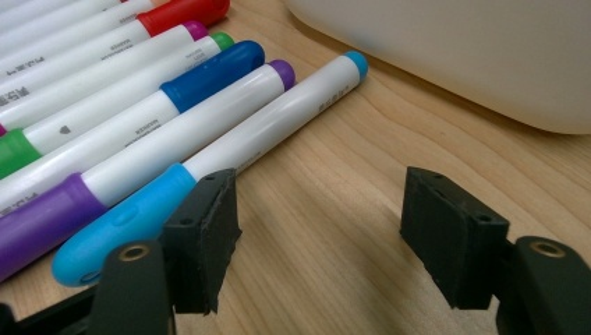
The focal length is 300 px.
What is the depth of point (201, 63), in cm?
13.2
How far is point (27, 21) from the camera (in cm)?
14.5
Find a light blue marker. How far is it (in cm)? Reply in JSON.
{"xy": [265, 131], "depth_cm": 11.1}
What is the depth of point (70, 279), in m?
0.08
